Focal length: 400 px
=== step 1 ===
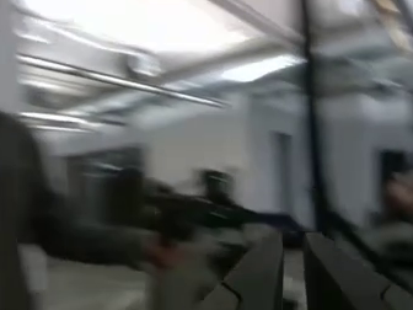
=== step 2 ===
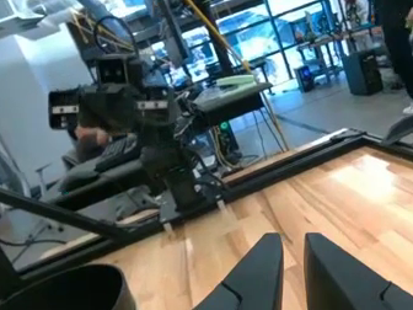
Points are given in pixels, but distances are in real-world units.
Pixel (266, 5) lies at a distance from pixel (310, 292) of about 17.6 feet.
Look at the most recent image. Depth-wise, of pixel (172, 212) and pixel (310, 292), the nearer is pixel (310, 292).
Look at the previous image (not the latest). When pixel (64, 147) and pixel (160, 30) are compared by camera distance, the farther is pixel (64, 147).
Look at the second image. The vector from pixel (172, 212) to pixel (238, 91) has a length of 1.9 feet.
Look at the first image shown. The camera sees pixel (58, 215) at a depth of 2.8 feet.
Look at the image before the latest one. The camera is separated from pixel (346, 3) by 13.0 feet.
